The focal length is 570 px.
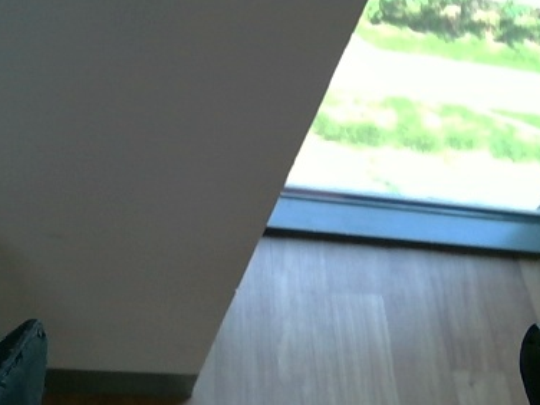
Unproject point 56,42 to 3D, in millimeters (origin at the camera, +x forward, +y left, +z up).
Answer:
(316, 120, 90)

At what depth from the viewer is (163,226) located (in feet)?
1.545

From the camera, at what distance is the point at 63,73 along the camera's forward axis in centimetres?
33.5

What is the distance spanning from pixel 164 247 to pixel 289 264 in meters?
0.549

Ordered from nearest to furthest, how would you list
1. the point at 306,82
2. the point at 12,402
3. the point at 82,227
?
the point at 12,402 < the point at 306,82 < the point at 82,227

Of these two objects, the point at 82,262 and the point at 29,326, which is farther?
the point at 82,262

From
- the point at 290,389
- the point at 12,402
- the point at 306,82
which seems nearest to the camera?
the point at 12,402

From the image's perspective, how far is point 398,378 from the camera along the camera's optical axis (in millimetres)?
956

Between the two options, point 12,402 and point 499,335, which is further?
point 499,335

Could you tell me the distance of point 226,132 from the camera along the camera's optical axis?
0.387 m

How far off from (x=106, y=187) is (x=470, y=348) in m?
0.809

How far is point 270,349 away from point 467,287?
41.2cm

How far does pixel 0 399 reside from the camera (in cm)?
7.9

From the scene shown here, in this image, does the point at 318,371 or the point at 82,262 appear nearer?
the point at 82,262

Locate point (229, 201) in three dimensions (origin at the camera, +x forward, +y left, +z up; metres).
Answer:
(0.451, 0.033, 0.001)

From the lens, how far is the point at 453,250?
113.5 cm

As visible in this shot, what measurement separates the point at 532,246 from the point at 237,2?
3.364 ft

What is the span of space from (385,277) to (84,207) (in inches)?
28.61

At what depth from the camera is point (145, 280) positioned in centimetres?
54.3

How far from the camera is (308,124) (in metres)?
0.385

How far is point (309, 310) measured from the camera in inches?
38.77

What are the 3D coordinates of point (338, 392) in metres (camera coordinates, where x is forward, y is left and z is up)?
(0.917, -0.109, -0.305)

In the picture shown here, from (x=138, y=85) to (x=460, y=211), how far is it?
0.938 m
